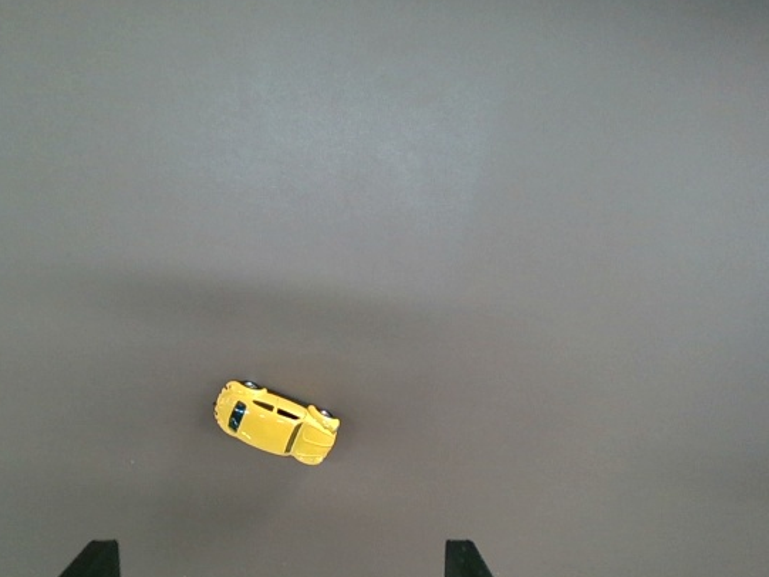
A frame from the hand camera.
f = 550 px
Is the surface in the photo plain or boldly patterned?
It is plain.
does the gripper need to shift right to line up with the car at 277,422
No.
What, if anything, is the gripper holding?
It is holding nothing.
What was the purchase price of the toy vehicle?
The photo cannot tell its price.
